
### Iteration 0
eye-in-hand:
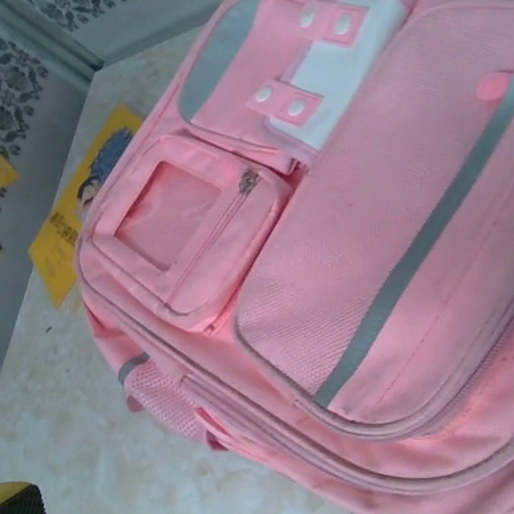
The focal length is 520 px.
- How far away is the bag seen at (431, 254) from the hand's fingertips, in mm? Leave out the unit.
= 166

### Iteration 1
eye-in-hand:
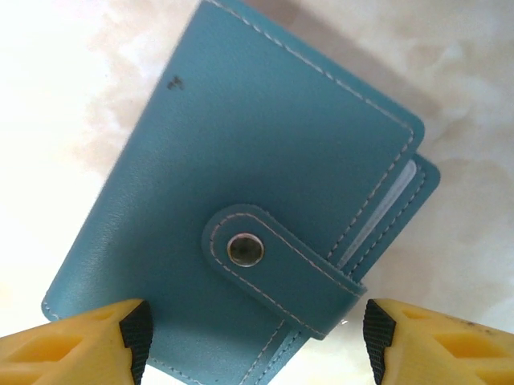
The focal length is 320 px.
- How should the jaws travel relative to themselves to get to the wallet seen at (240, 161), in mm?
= left 5, then up 45, then forward 8
